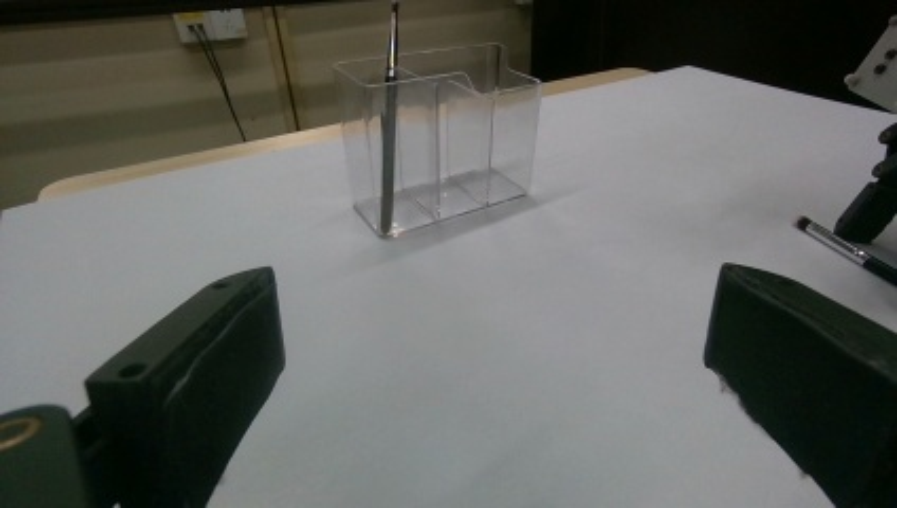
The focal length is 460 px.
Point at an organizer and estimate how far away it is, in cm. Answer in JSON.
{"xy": [462, 102], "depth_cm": 28.0}
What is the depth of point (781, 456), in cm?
18.3
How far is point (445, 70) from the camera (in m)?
0.326
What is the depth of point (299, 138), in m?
0.511
